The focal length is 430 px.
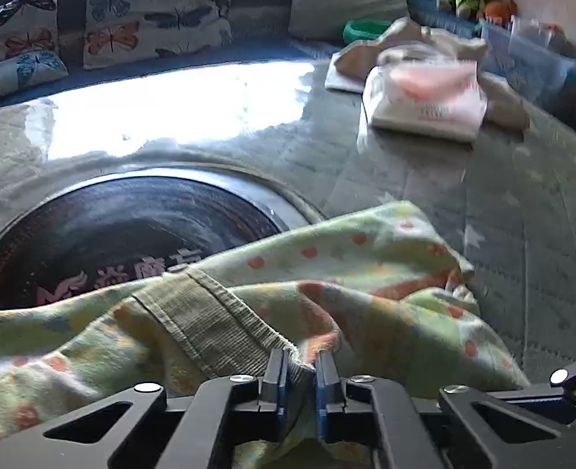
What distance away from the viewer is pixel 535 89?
1.379 m

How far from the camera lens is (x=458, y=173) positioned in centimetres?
39.0

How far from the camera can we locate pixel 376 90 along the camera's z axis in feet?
1.441

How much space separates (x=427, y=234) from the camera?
272 mm

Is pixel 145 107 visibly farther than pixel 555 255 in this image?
Yes

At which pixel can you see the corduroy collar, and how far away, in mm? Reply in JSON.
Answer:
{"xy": [212, 318], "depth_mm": 181}

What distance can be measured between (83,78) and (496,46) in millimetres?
1580

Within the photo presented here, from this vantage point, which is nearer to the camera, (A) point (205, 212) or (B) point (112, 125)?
(A) point (205, 212)

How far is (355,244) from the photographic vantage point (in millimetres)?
273

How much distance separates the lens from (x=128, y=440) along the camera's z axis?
0.070 m

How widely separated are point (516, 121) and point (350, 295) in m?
0.429

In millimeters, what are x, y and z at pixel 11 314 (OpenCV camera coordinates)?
(-158, 43, 206)

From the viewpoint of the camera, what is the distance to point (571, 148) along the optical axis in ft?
1.590

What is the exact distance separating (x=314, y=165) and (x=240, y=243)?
0.117 meters

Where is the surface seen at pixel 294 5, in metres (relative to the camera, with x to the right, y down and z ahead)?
(0.021, -1.027, 1.746)

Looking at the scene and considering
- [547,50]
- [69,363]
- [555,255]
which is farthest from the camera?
[547,50]

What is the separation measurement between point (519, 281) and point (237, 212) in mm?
216

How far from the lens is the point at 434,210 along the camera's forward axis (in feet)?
1.106
